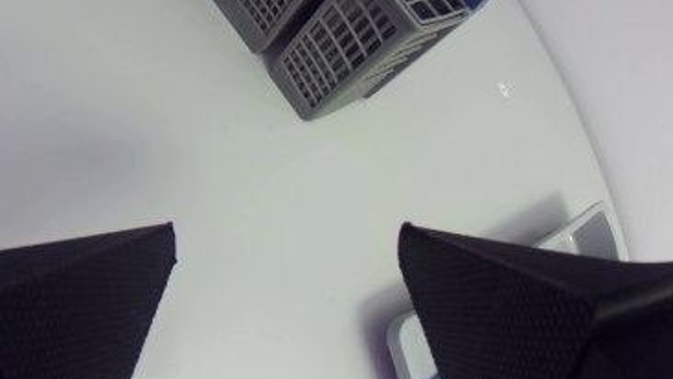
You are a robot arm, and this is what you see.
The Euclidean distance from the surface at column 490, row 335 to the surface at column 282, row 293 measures 7 in.
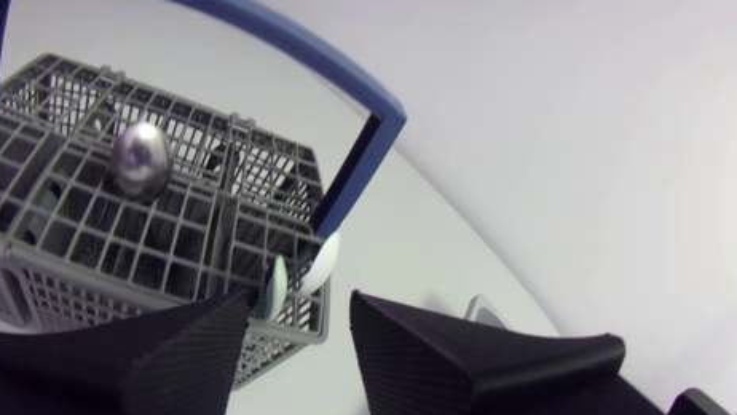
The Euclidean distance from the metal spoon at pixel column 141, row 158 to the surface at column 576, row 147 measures 24 in.
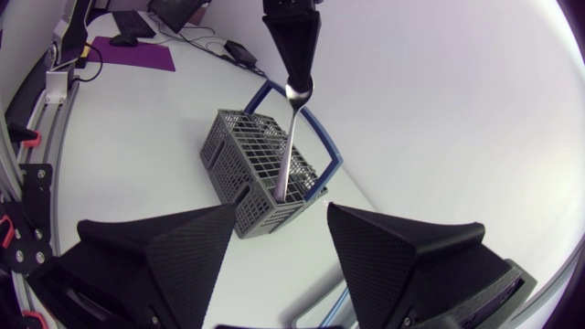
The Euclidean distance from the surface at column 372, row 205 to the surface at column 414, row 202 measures 7 in.
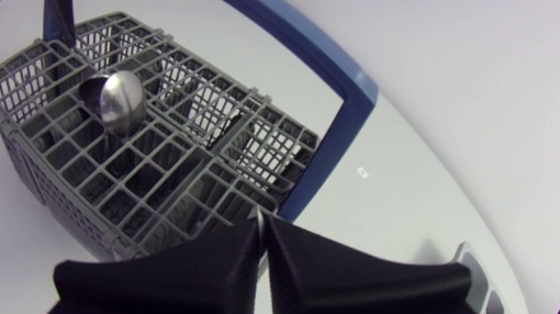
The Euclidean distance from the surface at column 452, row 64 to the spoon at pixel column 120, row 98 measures 24 in.
